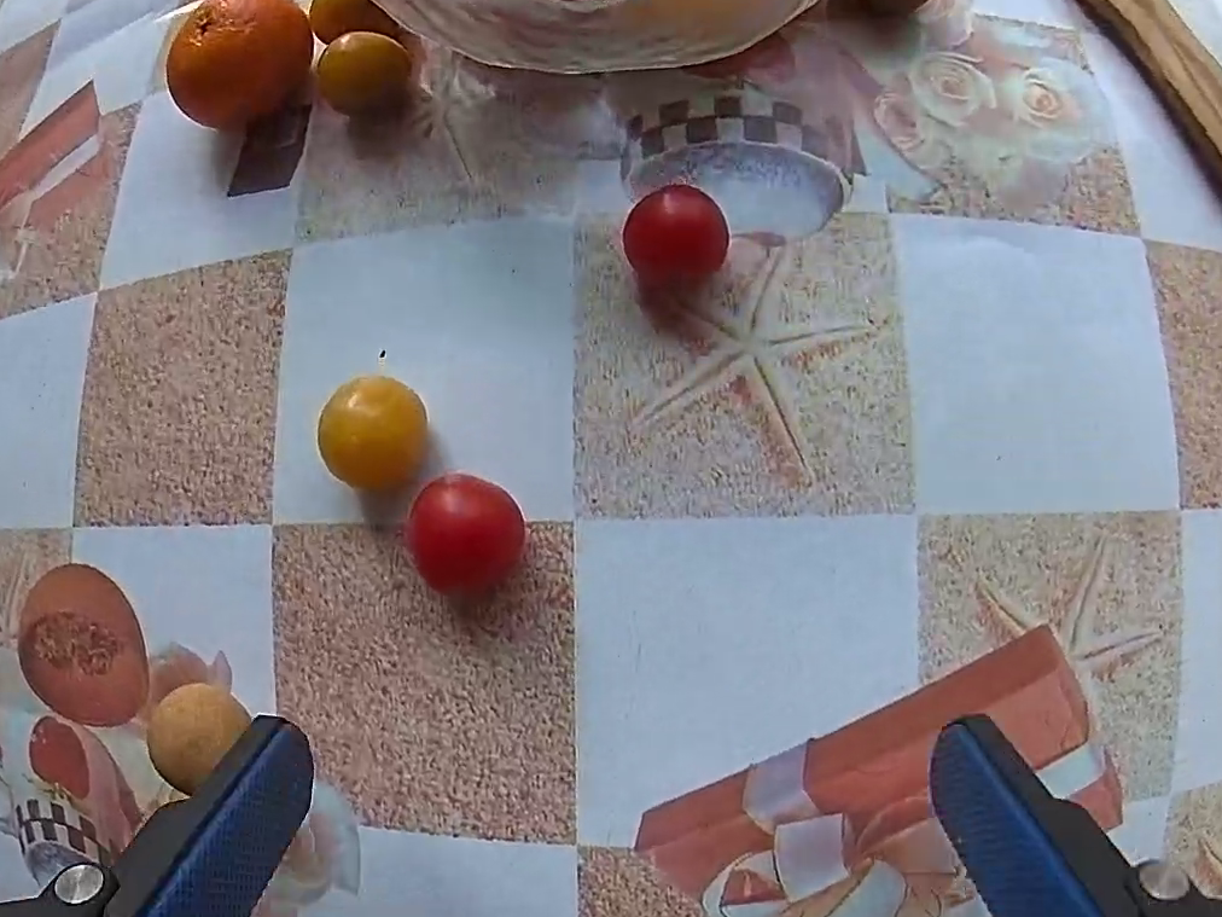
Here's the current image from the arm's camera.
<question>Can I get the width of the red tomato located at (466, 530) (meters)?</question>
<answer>0.022</answer>
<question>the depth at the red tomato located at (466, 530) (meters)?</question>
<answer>0.125</answer>
